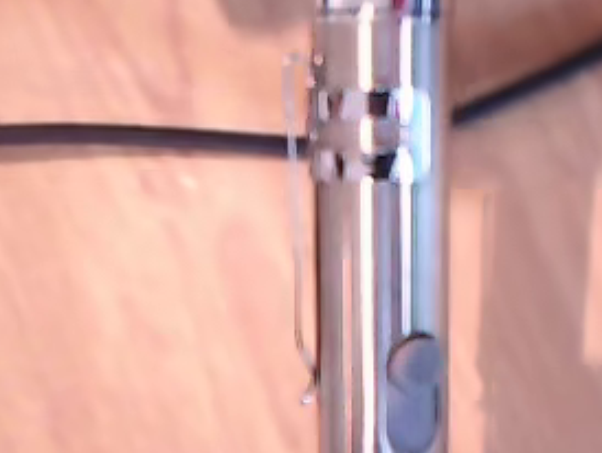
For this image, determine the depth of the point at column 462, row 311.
7.8 in
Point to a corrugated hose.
Not found
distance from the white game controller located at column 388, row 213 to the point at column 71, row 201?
Not in the image
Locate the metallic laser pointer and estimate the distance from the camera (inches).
column 378, row 207, 4.4 in
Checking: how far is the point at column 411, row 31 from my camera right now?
4.4 in
